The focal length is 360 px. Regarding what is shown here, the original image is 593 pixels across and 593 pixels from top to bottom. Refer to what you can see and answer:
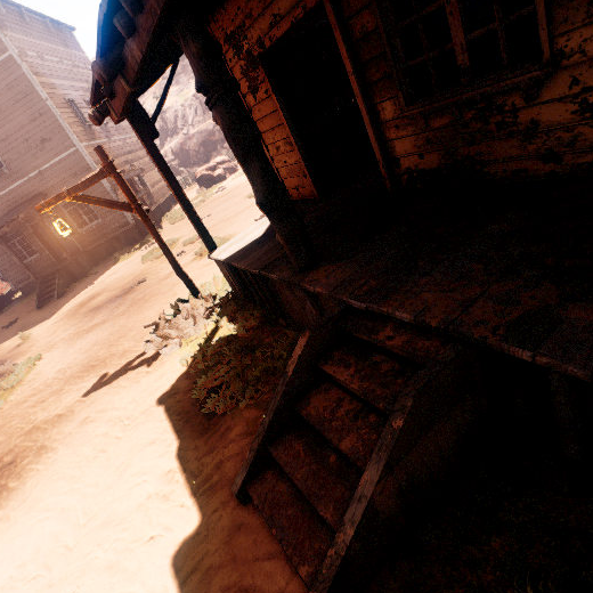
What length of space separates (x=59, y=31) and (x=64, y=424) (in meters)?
23.1

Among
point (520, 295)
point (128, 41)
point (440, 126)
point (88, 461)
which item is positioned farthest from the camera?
point (88, 461)

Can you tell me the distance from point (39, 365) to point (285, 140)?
8348mm

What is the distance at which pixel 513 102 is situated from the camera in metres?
3.18

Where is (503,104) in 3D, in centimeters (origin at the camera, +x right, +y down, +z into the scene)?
(175, -163, 325)

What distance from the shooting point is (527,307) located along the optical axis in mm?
2180

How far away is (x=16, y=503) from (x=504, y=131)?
702cm

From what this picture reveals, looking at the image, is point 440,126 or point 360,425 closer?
point 360,425

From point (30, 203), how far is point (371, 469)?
765 inches

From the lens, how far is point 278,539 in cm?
252

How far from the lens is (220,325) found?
20.2 ft

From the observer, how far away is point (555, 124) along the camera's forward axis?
10.0 ft

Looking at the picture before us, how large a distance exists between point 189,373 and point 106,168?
404 centimetres

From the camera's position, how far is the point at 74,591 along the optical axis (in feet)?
9.96

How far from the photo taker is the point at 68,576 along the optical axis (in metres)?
3.22

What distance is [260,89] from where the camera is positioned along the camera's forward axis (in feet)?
18.9

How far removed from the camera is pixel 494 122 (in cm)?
341

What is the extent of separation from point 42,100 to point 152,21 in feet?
57.3

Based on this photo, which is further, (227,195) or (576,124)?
(227,195)

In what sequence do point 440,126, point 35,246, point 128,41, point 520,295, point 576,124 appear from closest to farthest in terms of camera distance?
1. point 520,295
2. point 576,124
3. point 128,41
4. point 440,126
5. point 35,246

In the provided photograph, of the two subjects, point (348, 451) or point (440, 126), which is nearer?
point (348, 451)

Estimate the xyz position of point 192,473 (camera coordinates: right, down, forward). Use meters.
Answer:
(-1.08, 1.83, 3.64)

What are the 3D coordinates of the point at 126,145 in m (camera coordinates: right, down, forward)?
(-10.10, -8.88, 21.26)
